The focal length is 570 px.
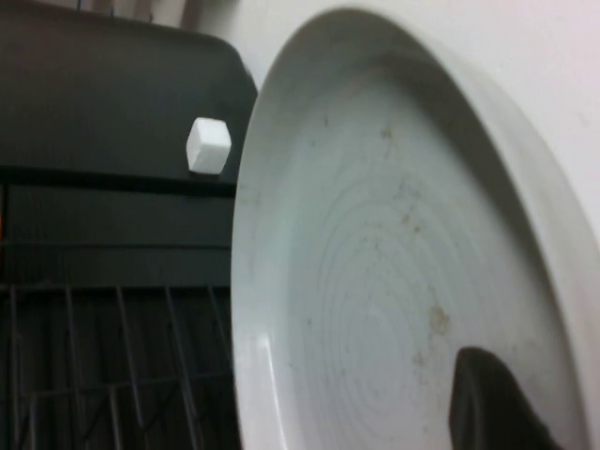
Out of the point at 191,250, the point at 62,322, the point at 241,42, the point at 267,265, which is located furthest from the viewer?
the point at 241,42

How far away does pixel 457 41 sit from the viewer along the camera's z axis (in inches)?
14.37

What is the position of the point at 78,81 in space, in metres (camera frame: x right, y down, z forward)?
(-0.185, -0.132, 0.484)

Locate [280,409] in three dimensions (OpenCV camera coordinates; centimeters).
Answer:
(-0.7, 7.3, 24.3)

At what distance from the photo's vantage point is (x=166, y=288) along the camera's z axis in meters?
0.37

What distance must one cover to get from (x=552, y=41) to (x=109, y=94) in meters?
0.35

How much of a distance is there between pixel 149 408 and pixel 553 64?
29.2 centimetres

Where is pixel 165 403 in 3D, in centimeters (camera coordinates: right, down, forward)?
(-7.7, 9.7, 33.3)

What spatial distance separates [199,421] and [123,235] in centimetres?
14.4

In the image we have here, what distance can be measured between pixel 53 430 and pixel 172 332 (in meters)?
0.08

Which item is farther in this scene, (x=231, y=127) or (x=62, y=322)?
(x=231, y=127)

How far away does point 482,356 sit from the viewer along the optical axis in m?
0.11

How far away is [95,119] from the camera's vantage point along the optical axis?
1.513 feet

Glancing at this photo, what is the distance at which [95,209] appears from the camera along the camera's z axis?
402mm

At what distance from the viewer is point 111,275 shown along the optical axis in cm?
37.2

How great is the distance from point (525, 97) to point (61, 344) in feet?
0.98

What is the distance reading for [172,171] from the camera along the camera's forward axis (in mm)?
455

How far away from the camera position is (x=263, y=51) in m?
0.62

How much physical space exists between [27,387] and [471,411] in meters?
0.28

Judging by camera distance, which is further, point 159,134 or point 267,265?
point 159,134

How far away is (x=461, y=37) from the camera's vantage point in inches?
14.24

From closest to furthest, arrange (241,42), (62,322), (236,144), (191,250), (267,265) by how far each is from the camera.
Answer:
(267,265)
(62,322)
(191,250)
(236,144)
(241,42)

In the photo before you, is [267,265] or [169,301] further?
[169,301]
